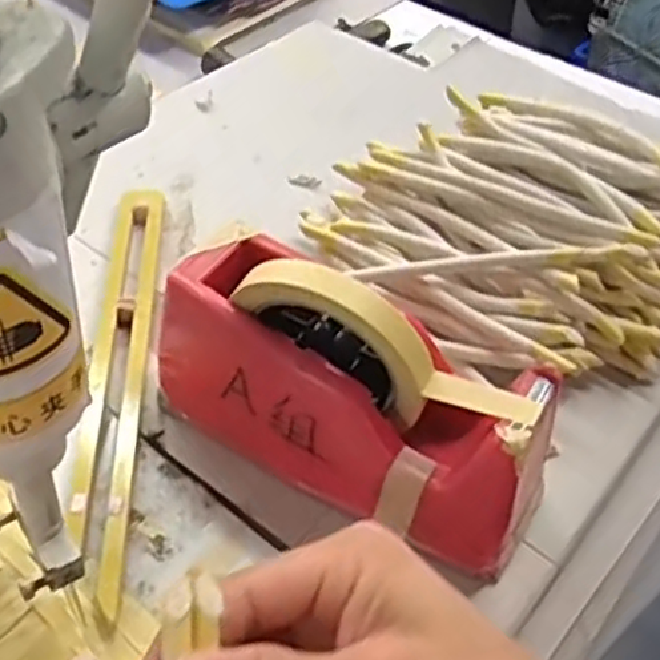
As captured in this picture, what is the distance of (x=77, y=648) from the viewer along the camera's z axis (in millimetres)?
387

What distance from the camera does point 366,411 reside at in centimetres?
40.4

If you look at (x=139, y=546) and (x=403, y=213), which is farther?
(x=403, y=213)

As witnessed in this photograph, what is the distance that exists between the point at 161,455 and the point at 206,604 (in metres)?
0.208

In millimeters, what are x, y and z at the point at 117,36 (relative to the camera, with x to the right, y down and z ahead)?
(-72, -100, 291)

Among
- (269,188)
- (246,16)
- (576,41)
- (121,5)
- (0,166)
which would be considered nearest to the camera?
(0,166)

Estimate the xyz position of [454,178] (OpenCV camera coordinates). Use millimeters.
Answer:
(80, -97, 561)

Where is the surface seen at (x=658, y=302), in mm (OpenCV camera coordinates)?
(191, -16, 517)

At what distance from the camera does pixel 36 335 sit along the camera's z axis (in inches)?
10.32

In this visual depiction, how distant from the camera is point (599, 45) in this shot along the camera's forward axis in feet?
5.500

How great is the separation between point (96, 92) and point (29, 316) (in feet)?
0.321

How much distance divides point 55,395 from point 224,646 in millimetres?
97

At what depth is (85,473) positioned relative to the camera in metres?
0.446

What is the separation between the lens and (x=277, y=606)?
0.899 ft

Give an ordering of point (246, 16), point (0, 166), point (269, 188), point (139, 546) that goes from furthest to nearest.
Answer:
point (246, 16)
point (269, 188)
point (139, 546)
point (0, 166)

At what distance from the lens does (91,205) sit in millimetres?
605

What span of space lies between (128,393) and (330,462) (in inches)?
5.25

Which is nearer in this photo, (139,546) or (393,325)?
(393,325)

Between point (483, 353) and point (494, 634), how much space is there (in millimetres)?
251

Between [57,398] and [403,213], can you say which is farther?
[403,213]

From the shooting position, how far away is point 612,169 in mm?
554

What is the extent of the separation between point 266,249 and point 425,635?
0.763 ft

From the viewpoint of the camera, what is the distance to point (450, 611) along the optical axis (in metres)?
0.274
